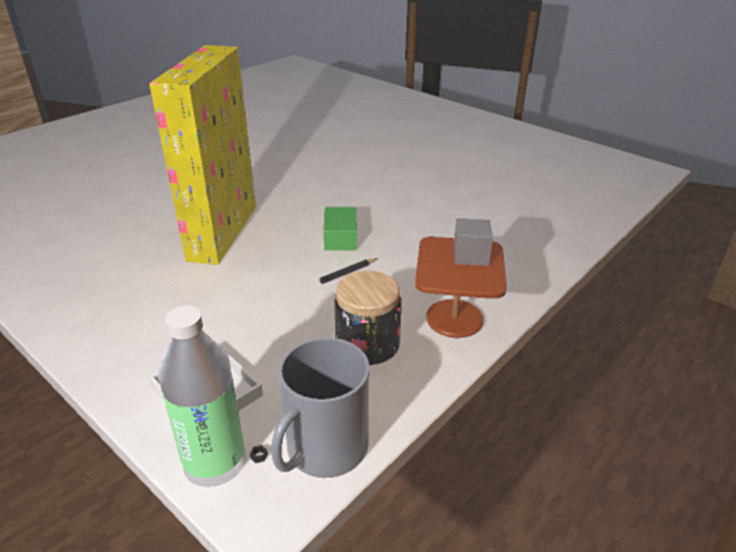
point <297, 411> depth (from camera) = 0.572 m
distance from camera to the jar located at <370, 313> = 0.706 m
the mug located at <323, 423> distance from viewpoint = 0.576 m
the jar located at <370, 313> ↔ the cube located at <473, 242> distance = 0.161 m
